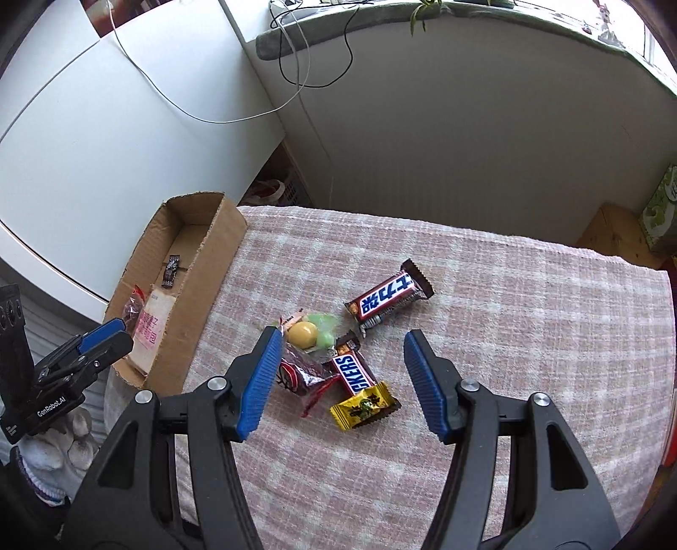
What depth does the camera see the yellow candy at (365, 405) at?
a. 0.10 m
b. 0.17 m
b
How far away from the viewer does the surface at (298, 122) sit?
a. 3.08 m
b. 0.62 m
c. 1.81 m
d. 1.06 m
b
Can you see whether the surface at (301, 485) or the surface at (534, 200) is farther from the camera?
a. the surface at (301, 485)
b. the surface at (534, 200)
b
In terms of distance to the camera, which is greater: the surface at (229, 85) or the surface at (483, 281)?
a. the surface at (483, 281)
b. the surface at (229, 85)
b
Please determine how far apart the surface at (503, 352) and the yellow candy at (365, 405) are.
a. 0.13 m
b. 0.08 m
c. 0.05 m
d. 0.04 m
a
